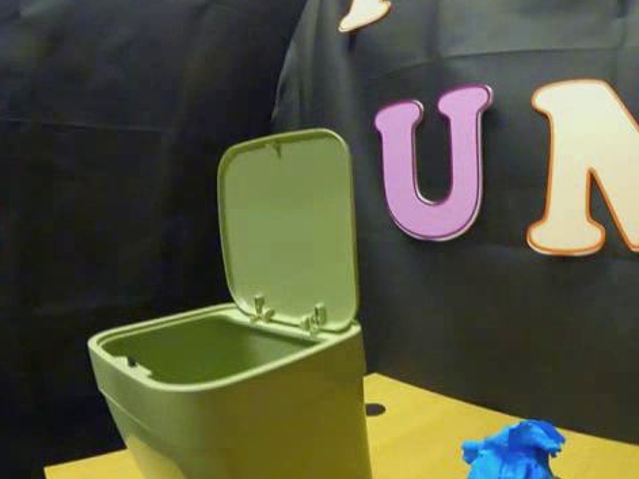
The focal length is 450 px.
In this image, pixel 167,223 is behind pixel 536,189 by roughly 370 millimetres.
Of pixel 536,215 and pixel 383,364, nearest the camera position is pixel 536,215.
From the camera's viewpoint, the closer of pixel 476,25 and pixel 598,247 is pixel 598,247.
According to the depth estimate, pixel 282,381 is 299 millimetres from the camera.
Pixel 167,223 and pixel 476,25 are 829 millimetres apart.
